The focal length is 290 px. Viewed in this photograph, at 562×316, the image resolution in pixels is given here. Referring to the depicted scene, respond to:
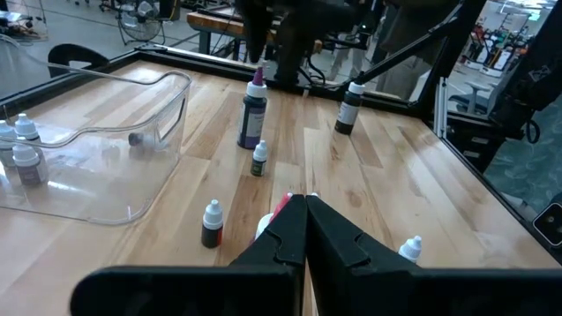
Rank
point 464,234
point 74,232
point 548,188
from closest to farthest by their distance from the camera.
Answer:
point 74,232 → point 464,234 → point 548,188

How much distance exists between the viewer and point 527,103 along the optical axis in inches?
26.28

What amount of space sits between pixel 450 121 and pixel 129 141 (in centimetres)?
71.2

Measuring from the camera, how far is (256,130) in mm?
427

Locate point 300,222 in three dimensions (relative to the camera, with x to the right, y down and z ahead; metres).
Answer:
(0.005, 0.018, 0.079)

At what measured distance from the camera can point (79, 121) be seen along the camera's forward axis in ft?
1.333

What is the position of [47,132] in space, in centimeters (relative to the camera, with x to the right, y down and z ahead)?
(-30.3, -3.3, 36.9)

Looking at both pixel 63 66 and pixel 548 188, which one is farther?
pixel 548 188

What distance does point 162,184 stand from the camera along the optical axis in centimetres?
32.5

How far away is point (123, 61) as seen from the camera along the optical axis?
2.099 ft

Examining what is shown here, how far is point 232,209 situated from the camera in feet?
1.024

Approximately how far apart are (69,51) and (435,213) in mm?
692

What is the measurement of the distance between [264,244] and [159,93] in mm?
554

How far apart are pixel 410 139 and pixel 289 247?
1.987 feet

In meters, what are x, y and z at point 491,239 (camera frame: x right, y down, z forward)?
(0.267, 0.103, 0.355)

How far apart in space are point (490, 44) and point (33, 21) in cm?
529.9

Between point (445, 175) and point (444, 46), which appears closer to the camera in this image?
point (445, 175)

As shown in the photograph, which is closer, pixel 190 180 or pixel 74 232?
pixel 74 232

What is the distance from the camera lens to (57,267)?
0.714 ft

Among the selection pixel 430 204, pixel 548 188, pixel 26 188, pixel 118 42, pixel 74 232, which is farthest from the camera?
pixel 118 42

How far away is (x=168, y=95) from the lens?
0.547 meters

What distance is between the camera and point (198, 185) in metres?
0.335

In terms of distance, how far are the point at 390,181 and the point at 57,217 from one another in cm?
40.7
